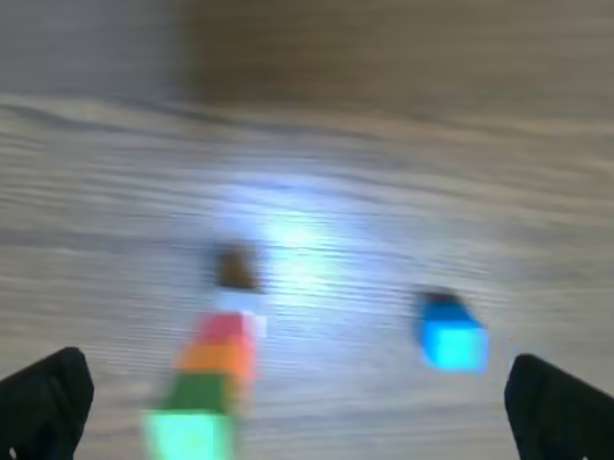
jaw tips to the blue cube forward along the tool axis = 106 millimetres
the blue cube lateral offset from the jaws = right: 81 millimetres
